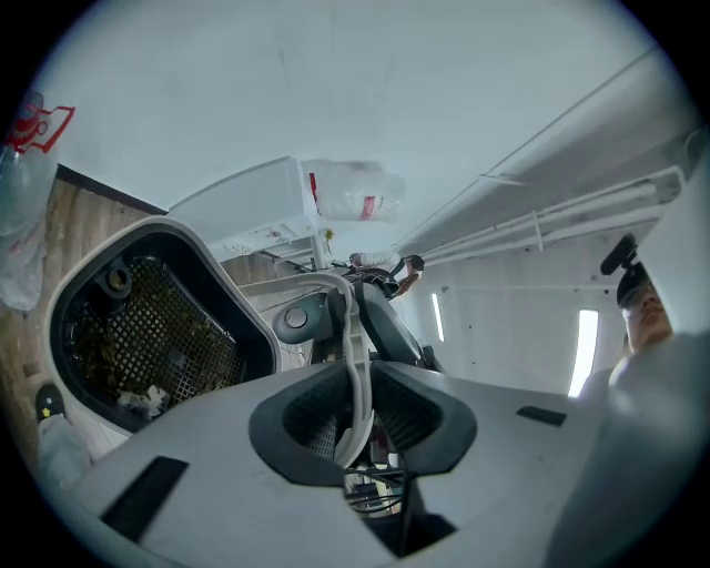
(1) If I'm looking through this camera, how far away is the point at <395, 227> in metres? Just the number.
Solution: 2.04
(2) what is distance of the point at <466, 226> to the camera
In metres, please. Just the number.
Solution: 2.04
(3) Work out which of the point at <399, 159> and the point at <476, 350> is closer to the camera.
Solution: point at <399, 159>
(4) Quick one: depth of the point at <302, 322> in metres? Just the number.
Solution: 0.98
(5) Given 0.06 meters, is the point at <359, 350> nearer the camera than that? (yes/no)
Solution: No.
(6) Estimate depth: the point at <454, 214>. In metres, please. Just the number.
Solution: 1.84
